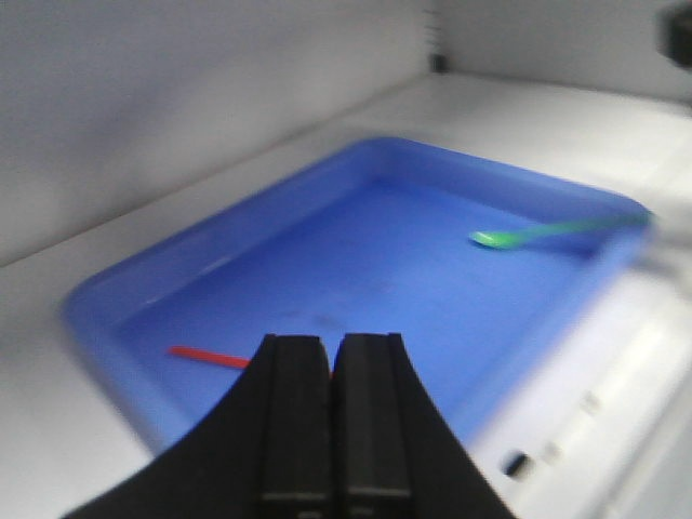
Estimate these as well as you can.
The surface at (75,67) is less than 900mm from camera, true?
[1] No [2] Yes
[2] Yes

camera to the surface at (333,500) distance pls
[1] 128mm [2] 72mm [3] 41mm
[2] 72mm

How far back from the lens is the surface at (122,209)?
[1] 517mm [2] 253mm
[1] 517mm

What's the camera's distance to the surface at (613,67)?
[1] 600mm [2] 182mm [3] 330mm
[1] 600mm

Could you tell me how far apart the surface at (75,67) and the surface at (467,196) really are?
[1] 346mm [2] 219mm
[1] 346mm

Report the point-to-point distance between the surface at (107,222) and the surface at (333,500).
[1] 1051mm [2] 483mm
[2] 483mm

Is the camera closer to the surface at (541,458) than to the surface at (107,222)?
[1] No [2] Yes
[2] Yes

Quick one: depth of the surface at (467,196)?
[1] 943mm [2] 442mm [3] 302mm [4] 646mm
[2] 442mm

